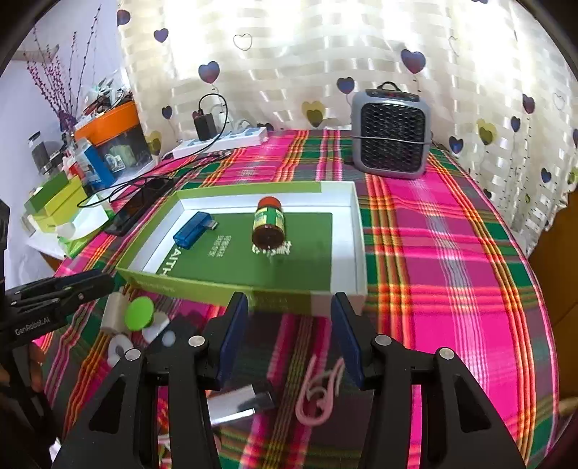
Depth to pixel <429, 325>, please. 0.141 m
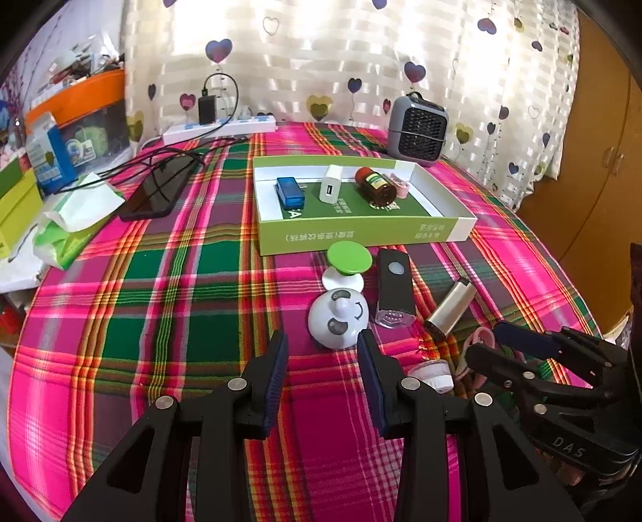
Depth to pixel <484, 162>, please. 0.671 m
